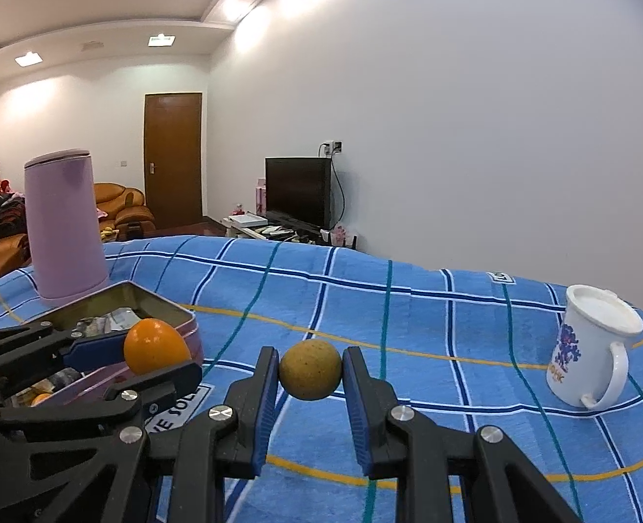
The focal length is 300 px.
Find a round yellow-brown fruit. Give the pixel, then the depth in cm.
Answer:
[310, 375], 10.8 cm

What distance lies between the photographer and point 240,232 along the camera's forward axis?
7.800 feet

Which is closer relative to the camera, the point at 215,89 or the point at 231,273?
the point at 231,273

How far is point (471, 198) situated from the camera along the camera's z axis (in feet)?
3.865

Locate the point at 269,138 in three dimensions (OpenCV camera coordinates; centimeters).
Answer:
(-44.2, -108.5, 246.1)

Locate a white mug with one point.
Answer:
[591, 347]

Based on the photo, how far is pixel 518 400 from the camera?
0.207 m

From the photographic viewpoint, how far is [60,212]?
0.301m

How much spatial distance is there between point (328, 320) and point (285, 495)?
0.208 m

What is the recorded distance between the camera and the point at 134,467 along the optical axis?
0.157 feet

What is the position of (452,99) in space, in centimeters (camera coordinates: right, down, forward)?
(60.3, -74.2, 113.6)

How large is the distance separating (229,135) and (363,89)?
7.098 feet

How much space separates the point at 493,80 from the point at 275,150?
1850 mm

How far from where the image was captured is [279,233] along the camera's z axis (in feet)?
6.595

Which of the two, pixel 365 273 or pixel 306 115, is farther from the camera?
pixel 306 115

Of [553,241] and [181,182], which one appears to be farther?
[181,182]

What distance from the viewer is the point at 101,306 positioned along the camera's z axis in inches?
11.17

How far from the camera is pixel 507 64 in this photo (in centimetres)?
87.5

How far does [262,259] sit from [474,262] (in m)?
1.111
